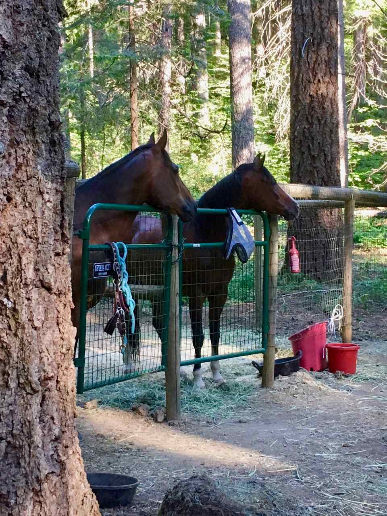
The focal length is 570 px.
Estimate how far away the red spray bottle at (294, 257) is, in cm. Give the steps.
Opposite edges: (292, 236), (295, 273)
True size ≈ 40.0 cm
Size in pixels = √((295 − 292)² + (273 − 236)²) = 37 px
Distance from the camera = focal length × true size ÷ size in pixels = 570 × 40.0 ÷ 37 = 616.2 cm
